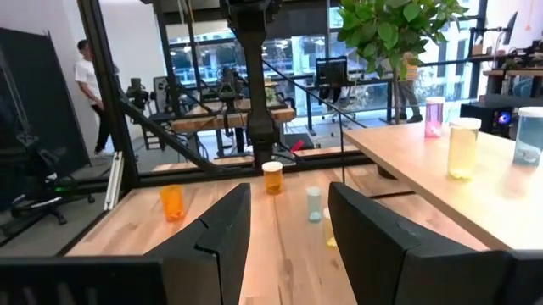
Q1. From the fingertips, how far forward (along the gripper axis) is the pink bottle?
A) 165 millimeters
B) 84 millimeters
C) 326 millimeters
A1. C

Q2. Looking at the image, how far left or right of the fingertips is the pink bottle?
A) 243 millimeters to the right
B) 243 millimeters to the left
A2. A

